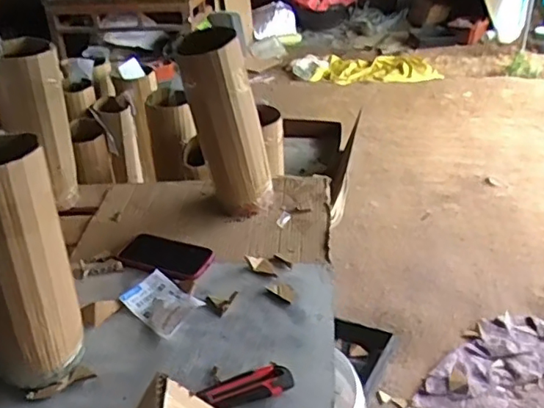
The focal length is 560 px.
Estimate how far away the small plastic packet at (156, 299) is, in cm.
85.2
